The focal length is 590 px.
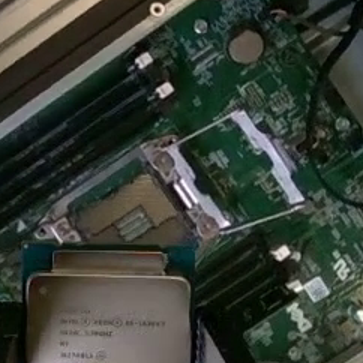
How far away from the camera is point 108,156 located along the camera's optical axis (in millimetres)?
348

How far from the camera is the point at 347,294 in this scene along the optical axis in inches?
15.04

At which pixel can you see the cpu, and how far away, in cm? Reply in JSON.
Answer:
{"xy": [110, 340], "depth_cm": 13.8}

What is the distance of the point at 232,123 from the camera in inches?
14.12

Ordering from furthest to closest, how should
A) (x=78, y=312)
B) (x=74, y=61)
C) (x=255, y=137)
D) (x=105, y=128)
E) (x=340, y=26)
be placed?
(x=340, y=26), (x=105, y=128), (x=255, y=137), (x=74, y=61), (x=78, y=312)

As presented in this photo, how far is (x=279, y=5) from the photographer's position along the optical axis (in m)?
0.342

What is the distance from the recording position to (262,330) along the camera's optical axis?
0.377 metres

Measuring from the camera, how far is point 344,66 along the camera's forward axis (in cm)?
37.9

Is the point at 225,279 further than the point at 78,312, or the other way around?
the point at 225,279

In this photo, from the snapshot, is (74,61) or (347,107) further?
(347,107)

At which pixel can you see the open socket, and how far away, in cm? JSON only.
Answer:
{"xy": [126, 218], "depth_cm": 35.3}

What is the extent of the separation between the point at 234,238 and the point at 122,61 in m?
0.125

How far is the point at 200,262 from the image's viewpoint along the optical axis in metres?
0.364

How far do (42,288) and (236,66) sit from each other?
9.64 inches

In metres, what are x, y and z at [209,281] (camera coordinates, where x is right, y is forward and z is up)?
(0.015, 0.365, -0.059)

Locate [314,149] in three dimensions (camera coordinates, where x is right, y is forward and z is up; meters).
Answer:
(0.075, 0.364, 0.019)

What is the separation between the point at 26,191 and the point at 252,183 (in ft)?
0.440

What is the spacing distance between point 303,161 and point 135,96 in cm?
10.6

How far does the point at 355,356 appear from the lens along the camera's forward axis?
377mm
